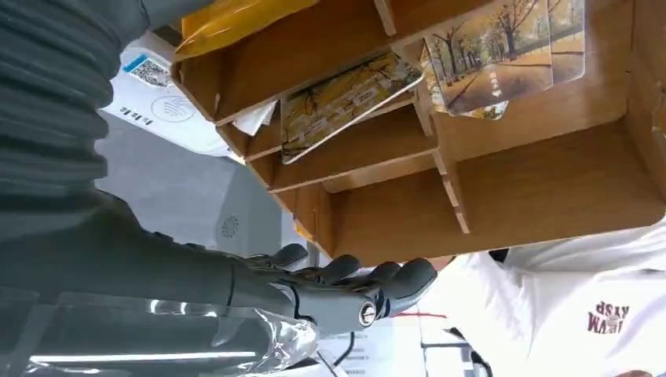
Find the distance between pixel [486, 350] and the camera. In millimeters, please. It's 616 mm away.
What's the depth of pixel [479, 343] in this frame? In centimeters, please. Pixel [479, 343] sits about 61.6 cm away.
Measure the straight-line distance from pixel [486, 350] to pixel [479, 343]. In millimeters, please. ~19 mm
